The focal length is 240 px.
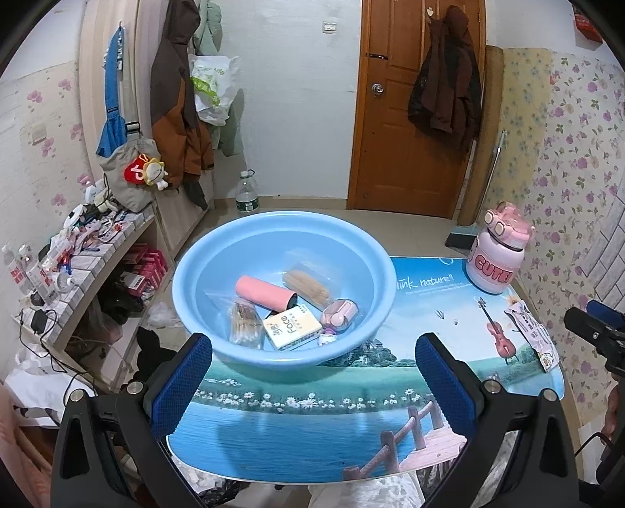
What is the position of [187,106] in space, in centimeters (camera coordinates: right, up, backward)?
(-50.9, 61.2, -76.7)

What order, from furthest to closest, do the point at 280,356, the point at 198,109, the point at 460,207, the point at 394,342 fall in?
the point at 460,207, the point at 198,109, the point at 394,342, the point at 280,356

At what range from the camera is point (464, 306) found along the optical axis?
1.124ft

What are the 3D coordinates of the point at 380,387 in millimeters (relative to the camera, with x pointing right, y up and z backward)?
(78, -152, -241)

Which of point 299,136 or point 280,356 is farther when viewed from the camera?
point 299,136

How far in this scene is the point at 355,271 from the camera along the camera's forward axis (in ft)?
1.07

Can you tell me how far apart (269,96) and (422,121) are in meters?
0.97

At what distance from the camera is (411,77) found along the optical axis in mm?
1147

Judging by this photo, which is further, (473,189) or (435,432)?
(473,189)

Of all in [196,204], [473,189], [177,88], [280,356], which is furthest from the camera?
[473,189]

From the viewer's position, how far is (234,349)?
17.7 cm

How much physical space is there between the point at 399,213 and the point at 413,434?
1.75 metres

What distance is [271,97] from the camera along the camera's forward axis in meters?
1.28

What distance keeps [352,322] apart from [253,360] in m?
0.15

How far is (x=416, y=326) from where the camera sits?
313 mm

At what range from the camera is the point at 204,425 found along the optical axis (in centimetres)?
19.3

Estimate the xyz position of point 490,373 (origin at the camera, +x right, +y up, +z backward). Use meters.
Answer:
(0.246, -0.162, -0.237)

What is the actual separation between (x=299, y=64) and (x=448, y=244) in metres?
1.49

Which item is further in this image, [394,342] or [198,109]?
[198,109]

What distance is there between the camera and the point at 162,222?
1.03 meters

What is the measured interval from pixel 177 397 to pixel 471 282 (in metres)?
0.48

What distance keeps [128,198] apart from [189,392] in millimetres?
1042

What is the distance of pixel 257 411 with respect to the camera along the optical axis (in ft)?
0.70
